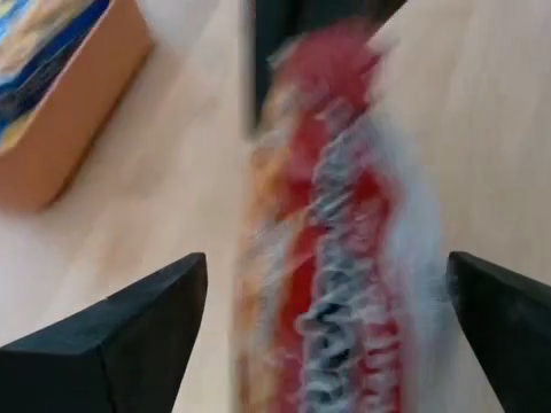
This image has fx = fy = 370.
Does the end effector have to travel left to line up with the orange bin located at (13, 181)?

Yep.

Advance the TCP 5 cm along its approach direction: would it remain short of the orange bin located at (13, 181)?

Yep.

